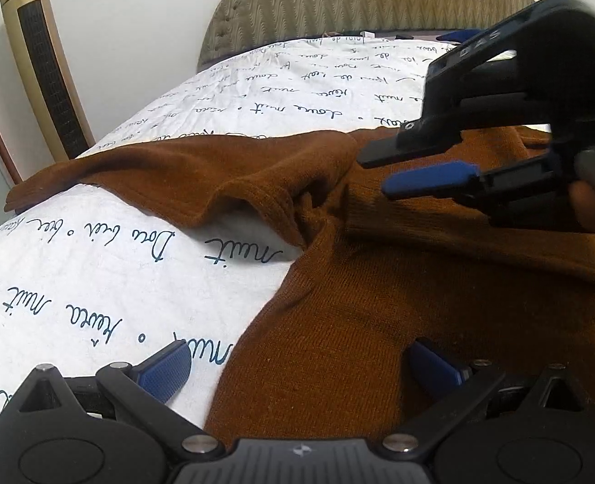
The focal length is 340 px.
Q1. how far away is point (226, 298) from the camera in this shot
I need it in inches. No need to be exact. Say it as you would aloud.
A1. Seven inches

Q2. Find the distance between point (557, 209) and the camera. I need it in inches. No need to be exact. Say it as you would aloud.
A2. Five inches

Q3. Estimate the real-world distance between point (226, 298) and point (129, 329). I need it in inches. No need to be exact. Say it as you would aloud.
A3. Two inches

Q4. quick check: point (129, 329) or point (501, 351) closer to cam?
A4. Point (501, 351)

Q5. What is the depth separation between point (438, 200) and point (159, 128), the farther of the two? I need it in inches. No need to be exact. Say it as you would aloud.
A5. Six inches

Q6. Work out how far point (180, 39) is from the camera's viewpoint. I need it in inches. No need to be exact. Say it as you would aloud.
A6. Thirty-five inches

